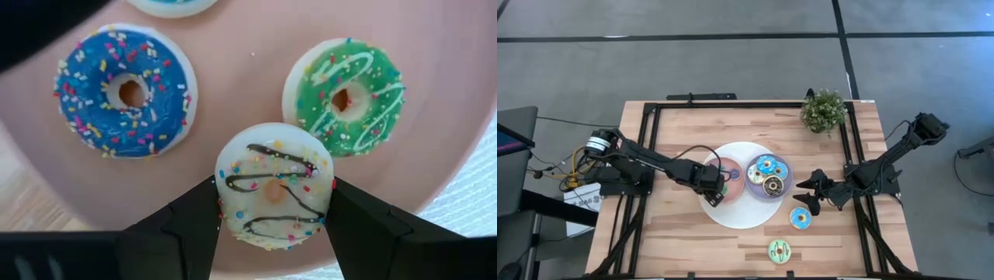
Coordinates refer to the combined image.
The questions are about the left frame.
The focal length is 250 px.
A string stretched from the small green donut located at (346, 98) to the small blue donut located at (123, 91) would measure eighty-eight millimetres.
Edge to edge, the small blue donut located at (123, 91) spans forty-seven millimetres.
